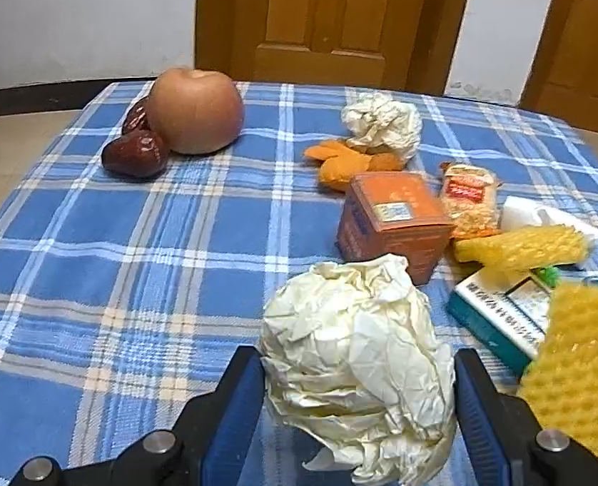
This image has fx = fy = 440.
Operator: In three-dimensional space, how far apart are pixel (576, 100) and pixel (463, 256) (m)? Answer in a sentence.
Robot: From pixel (576, 100) to pixel (463, 256) it is 2.16 m.
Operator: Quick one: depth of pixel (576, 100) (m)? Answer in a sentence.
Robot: Measured from the camera, pixel (576, 100) is 1.81 m away.
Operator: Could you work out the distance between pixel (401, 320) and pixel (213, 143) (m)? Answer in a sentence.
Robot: The distance of pixel (401, 320) from pixel (213, 143) is about 0.25 m.
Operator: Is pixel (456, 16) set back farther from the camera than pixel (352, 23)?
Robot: no
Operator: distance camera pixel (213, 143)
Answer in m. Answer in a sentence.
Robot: The scene depth at pixel (213, 143) is 0.32 m.
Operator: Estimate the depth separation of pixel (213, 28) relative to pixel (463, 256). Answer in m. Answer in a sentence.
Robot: In this image, pixel (213, 28) is behind pixel (463, 256) by roughly 1.28 m.
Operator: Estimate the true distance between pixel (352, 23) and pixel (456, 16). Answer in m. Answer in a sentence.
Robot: Taking depth into account, pixel (352, 23) and pixel (456, 16) are 0.43 m apart.
